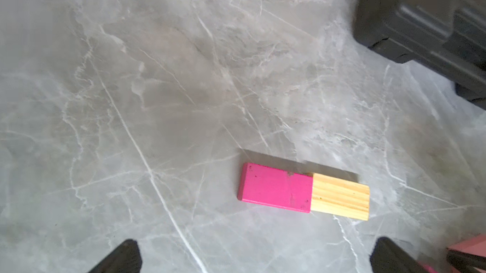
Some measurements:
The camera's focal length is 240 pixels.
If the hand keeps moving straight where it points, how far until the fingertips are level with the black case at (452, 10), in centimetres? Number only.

18.7

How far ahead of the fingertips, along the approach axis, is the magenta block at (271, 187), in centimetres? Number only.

8.6

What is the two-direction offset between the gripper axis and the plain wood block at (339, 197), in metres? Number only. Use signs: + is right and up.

[0.075, -0.064]

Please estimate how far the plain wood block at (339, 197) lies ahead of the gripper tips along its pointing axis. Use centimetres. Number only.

9.5

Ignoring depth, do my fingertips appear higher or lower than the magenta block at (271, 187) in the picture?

lower

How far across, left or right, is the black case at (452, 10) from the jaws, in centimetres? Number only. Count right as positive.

19.2

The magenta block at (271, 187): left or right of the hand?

right

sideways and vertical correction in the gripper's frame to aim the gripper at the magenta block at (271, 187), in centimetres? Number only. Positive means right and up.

[1.4, -4.4]

